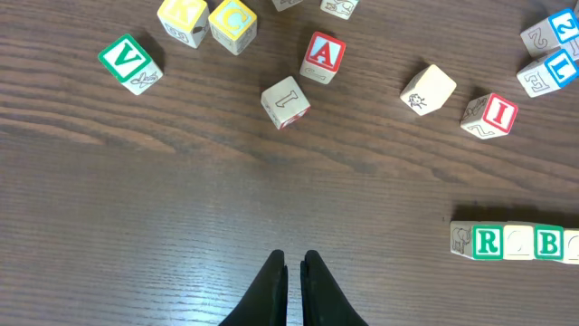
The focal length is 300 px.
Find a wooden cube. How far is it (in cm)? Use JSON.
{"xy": [327, 49], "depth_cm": 24.7}
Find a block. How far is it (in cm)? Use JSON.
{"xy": [125, 59], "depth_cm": 22.6}
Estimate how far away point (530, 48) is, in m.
0.306
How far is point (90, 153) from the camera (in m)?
0.246
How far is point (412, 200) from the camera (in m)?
0.280
